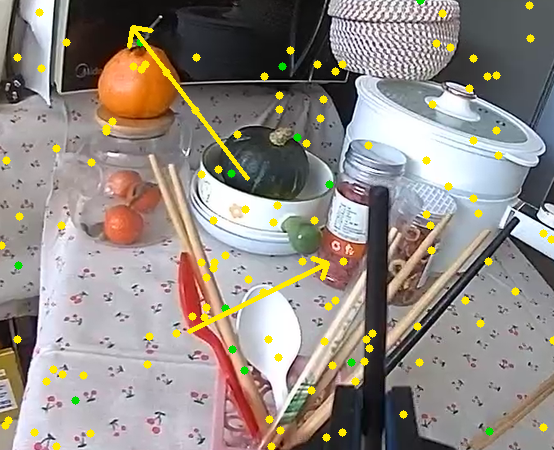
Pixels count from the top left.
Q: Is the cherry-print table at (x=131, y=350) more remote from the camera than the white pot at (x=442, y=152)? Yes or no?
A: no
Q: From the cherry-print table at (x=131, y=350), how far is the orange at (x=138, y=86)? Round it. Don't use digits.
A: twenty-four centimetres
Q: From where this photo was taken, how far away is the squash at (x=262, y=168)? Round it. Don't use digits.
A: fifty-two centimetres
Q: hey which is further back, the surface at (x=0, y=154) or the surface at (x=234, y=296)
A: the surface at (x=0, y=154)
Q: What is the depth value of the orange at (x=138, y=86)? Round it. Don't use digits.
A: forty-five centimetres
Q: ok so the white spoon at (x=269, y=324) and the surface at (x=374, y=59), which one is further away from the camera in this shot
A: the surface at (x=374, y=59)
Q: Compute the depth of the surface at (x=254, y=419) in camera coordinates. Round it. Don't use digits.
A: twenty-seven centimetres
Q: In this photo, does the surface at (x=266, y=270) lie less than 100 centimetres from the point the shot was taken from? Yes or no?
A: yes
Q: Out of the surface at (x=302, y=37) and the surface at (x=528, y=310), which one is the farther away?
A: the surface at (x=302, y=37)
